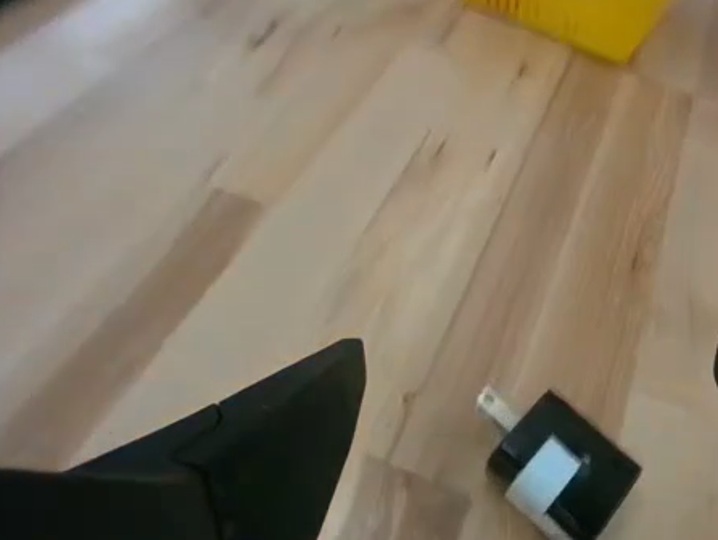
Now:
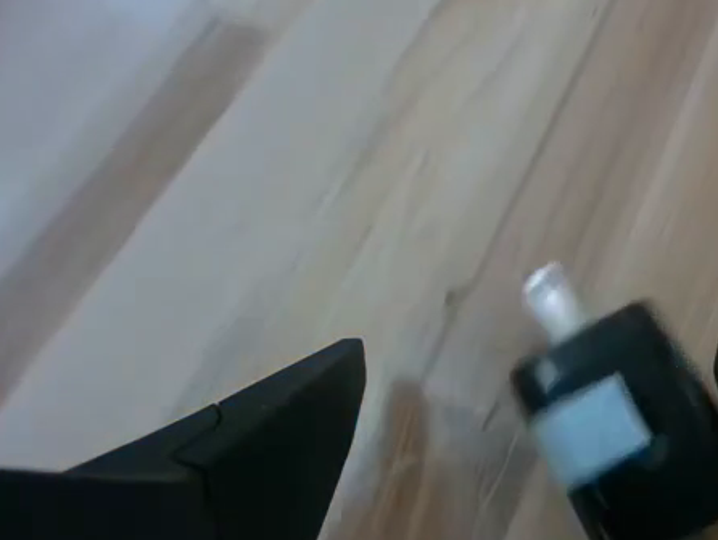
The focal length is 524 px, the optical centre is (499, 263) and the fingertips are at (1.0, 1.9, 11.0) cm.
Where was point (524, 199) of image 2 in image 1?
[455, 328]
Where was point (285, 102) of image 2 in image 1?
[278, 256]
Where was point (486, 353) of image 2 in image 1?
[430, 437]
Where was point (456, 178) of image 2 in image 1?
[408, 314]
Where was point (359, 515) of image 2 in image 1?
out of view
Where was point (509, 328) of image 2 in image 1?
[448, 418]
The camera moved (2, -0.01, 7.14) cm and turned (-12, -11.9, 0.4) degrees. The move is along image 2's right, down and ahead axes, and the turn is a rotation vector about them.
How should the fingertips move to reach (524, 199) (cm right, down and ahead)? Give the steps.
Match in image 1: (455, 328)
Lens distortion: small
Without the rotation = (455, 328) rotated by (12, 11.9, -0.4) degrees = (565, 217)
Parallax in x = 565 - 524 = 41 px
Pixels from centre = 565 - 499 = 66 px
Depth = (focal length · move right - pixels from centre · move ahead) / parallax = (524 · 2 - 66 · 7.14) / 41 = (1048 - 471.24) / 41 = 576.76 / 41 = 14.1 cm
Right of the camera = (x - centre x) · depth / focal length = (524 - 499) · 14.1 / 524 = 0.7 cm
Down from the camera = (y - centre y) · depth / focal length = (199 - 263) · 14.1 / 524 = -1.7 cm
Offset = (right, down, depth) - fingertips = (0.7, -1.7, 14.1) - (1.0, 1.9, 11.0) = (-0.3, -3.6, 3.1) cm
Between the fingers? no
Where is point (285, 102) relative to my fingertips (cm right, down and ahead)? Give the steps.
Match in image 1: (278, 256)
Lens distortion: small
Without the rotation = (278, 256) rotated by (12, 11.9, -0.4) degrees = (394, 149)
Parallax in x = 394 - 285 = 109 px
Pixels from centre = 394 - 499 = -105 px
Depth = (focal length · move right - pixels from centre · move ahead) / parallax = (524 · 2 - (-105) · 7.14) / 109 = (1048 - (-749.7)) / 109 = 1797.7 / 109 = 16.5 cm
Right of the camera = (x - centre x) · depth / focal length = (285 - 499) · 16.5 / 524 = -6.7 cm
Down from the camera = (y - centre y) · depth / focal length = (102 - 263) · 16.5 / 524 = -5.1 cm
Offset = (right, down, depth) - fingertips = (-6.7, -5.1, 16.5) - (1.0, 1.9, 11.0) = (-7.7, -7.0, 5.5) cm
Between the fingers? no
